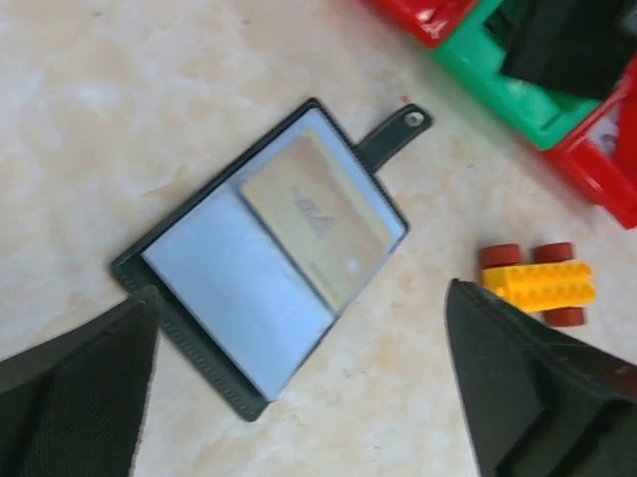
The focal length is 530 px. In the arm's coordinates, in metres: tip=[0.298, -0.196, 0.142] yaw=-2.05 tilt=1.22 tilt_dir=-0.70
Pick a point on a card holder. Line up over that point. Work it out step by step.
Card holder: at (273, 256)
Going straight down, the gripper lands at: (179, 330)
Error right in the image ≈ 0.045 m
Error up in the image ≈ 0.039 m
Image right, in the arm's axes = (cos(yaw), sin(yaw)) = (cos(-2.05), sin(-2.05)) = (-0.461, -0.887)
Image up, in the arm's axes = (-sin(yaw), cos(yaw)) = (0.887, -0.461)
Move = error right · image right + error up · image up = 0.045 · (-0.461, -0.887) + 0.039 · (0.887, -0.461) = (0.014, -0.058) m
Goal = tip + move = (0.298, -0.196) + (0.014, -0.058) = (0.312, -0.254) m
Distance to move = √(0.014² + (-0.058)²) = 0.060 m
Lined up before the move (within 0.02 m)? 0.060 ≥ 0.02, so no
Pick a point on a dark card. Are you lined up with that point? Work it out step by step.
Dark card: at (591, 7)
Going straight down, the gripper lands at: (179, 330)
Error right in the image ≈ 0.121 m
Error up in the image ≈ 0.128 m
Image right, in the arm's axes = (cos(yaw), sin(yaw)) = (cos(-2.05), sin(-2.05)) = (-0.461, -0.887)
Image up, in the arm's axes = (-sin(yaw), cos(yaw)) = (0.887, -0.461)
Move = error right · image right + error up · image up = 0.121 · (-0.461, -0.887) + 0.128 · (0.887, -0.461) = (0.058, -0.166) m
Goal = tip + move = (0.298, -0.196) + (0.058, -0.166) = (0.356, -0.362) m
Distance to move = √(0.058² + (-0.166)²) = 0.176 m
Lined up (within 0.02 m)? 0.176 ≥ 0.02, so no
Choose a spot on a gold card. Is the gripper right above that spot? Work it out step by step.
Gold card: at (319, 218)
Going straight down, the gripper lands at: (179, 330)
Error right in the image ≈ 0.072 m
Error up in the image ≈ 0.065 m
Image right, in the arm's axes = (cos(yaw), sin(yaw)) = (cos(-2.05), sin(-2.05)) = (-0.461, -0.887)
Image up, in the arm's axes = (-sin(yaw), cos(yaw)) = (0.887, -0.461)
Move = error right · image right + error up · image up = 0.072 · (-0.461, -0.887) + 0.065 · (0.887, -0.461) = (0.024, -0.094) m
Goal = tip + move = (0.298, -0.196) + (0.024, -0.094) = (0.322, -0.290) m
Distance to move = √(0.024² + (-0.094)²) = 0.097 m
Lined up (within 0.02 m)? 0.097 ≥ 0.02, so no
